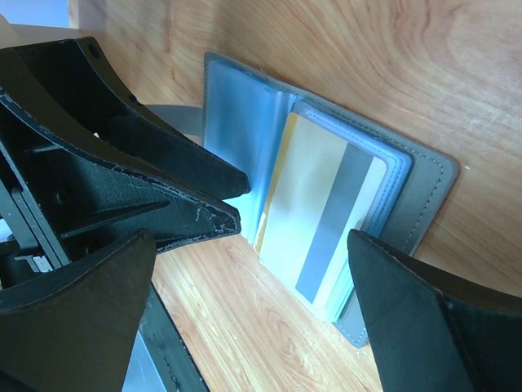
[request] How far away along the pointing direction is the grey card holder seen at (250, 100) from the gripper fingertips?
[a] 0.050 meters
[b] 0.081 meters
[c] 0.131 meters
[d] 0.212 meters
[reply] b
